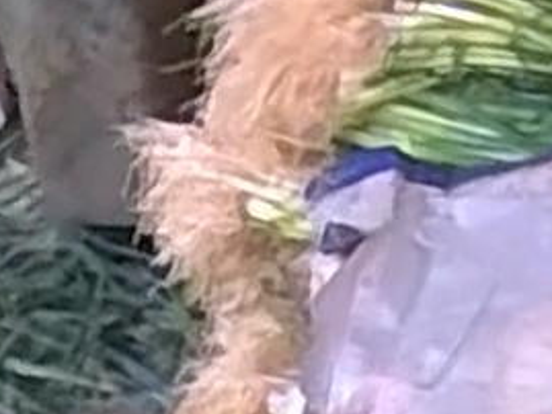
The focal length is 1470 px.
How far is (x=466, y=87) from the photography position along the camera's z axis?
51.93 inches

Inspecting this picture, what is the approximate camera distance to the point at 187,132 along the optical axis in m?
1.262

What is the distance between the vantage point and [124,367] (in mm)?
1879

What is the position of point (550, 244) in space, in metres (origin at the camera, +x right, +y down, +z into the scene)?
(0.214, 0.030, 1.135)

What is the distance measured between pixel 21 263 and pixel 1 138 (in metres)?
0.366

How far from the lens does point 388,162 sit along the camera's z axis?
47.25 inches

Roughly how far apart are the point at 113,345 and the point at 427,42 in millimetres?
770

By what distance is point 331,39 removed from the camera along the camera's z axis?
1.268 metres

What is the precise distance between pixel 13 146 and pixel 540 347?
4.311 feet

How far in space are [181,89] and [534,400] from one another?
47.4cm

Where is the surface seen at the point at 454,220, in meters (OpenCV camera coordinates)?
(0.142, 0.011, 1.161)

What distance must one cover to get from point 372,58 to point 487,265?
9.38 inches

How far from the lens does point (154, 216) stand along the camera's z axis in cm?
130.5

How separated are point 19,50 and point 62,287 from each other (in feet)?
1.182

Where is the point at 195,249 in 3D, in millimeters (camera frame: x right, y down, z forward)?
(-69, 37, 1292)

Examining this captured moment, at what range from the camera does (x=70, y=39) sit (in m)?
1.636

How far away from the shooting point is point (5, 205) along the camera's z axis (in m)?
2.096

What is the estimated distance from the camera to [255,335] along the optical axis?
3.911 ft
